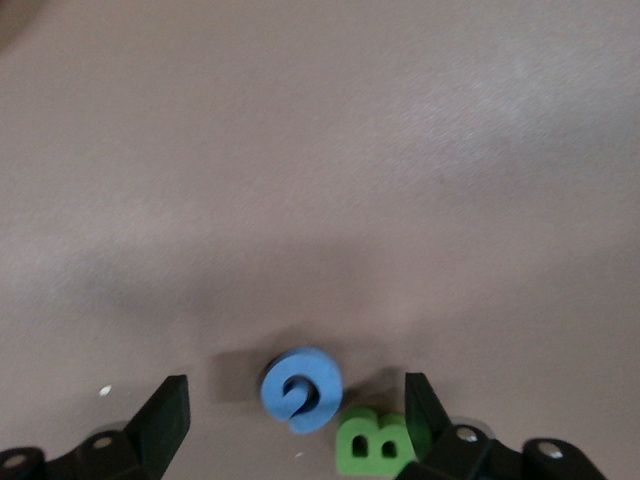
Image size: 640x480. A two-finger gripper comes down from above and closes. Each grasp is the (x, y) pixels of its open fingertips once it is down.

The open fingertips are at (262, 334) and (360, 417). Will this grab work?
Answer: No

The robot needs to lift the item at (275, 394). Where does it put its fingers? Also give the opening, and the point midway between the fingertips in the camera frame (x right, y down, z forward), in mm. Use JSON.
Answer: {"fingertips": [[258, 439], [352, 325]], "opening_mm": 63, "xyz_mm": [-7, 58, 158]}

